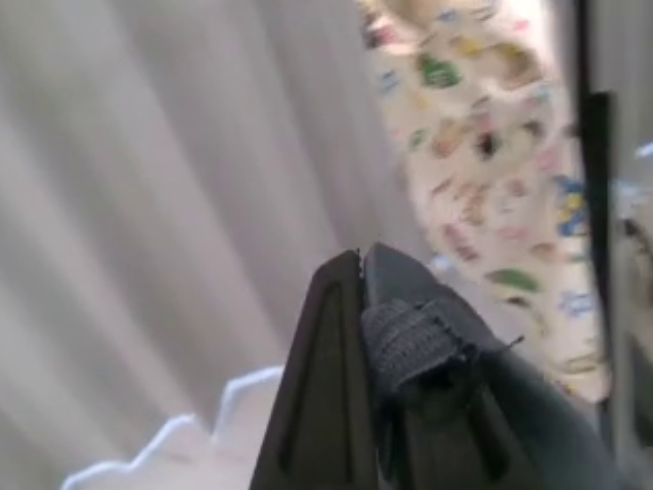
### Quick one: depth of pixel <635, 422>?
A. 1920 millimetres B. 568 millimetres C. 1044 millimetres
C

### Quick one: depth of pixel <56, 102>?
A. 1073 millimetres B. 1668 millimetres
A

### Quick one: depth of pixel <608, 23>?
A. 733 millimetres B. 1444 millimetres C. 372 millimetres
B

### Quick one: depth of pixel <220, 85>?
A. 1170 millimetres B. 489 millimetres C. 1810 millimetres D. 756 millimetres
A

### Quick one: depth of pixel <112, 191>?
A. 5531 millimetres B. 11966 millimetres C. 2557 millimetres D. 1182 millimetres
D

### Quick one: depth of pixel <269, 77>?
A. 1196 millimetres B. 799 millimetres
A

